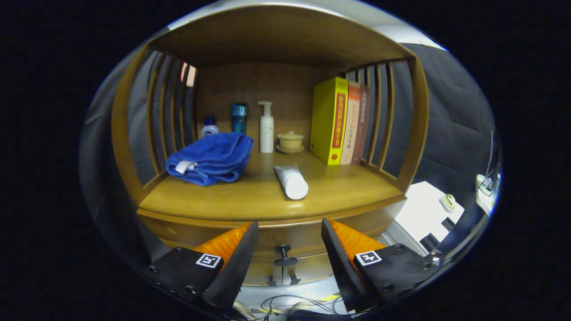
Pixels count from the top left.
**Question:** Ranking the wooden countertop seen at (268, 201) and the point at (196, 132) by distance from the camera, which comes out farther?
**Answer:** the point at (196, 132)

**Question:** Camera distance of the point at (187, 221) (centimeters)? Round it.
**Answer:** 18 centimeters

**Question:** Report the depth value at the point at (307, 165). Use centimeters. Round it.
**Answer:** 41 centimeters

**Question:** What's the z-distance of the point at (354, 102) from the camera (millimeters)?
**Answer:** 344 millimeters

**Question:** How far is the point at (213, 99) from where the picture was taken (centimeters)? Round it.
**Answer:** 40 centimeters

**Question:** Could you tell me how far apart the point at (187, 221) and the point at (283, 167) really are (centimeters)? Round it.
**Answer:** 24 centimeters

